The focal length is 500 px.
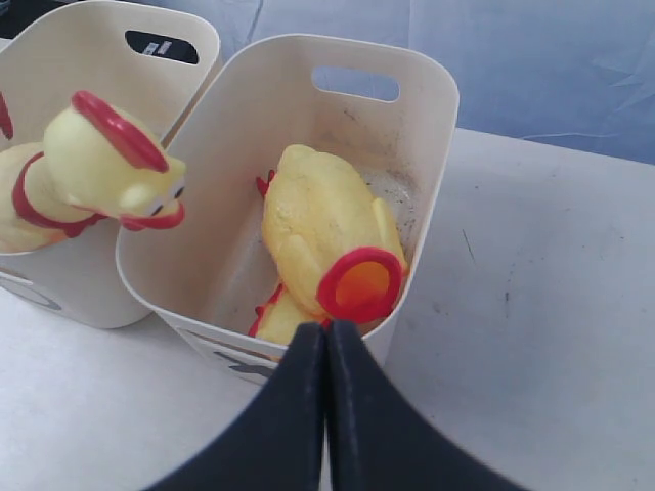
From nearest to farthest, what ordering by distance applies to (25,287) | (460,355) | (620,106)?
(25,287), (460,355), (620,106)

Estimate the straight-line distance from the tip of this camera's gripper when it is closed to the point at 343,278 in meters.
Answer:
0.15

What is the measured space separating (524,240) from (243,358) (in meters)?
0.27

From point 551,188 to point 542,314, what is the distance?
129 millimetres

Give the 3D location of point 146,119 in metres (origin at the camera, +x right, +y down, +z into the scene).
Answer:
(-0.183, -0.108, 0.520)

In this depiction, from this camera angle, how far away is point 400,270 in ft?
0.91

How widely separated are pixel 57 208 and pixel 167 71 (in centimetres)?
23.4

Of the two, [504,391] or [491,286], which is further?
[491,286]

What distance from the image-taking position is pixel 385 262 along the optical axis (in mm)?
276

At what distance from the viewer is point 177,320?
0.28m

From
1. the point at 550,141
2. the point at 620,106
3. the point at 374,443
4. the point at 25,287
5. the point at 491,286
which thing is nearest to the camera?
the point at 374,443

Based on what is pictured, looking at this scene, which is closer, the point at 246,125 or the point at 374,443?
the point at 374,443

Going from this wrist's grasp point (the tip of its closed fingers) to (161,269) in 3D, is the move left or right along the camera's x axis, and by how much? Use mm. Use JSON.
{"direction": "left", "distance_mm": 109}

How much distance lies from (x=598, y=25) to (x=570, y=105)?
104 mm

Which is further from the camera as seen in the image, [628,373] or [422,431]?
[628,373]

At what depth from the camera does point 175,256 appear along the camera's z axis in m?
0.36

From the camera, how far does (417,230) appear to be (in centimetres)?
42.2

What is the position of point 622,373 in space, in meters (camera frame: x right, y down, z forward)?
(0.217, 0.109, 0.372)

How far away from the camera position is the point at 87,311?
36.4 centimetres

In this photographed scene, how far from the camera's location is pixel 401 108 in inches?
16.27

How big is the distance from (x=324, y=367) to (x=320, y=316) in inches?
8.40

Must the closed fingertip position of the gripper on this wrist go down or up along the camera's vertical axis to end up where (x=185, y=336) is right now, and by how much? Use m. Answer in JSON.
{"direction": "down", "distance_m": 0.038}

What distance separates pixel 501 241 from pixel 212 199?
249mm

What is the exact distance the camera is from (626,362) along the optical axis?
0.38m

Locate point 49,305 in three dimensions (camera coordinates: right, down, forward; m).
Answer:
(-0.215, 0.063, 0.396)

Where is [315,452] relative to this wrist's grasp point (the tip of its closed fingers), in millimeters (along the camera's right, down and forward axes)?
(-1, -1, -52)

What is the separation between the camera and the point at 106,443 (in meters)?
0.37
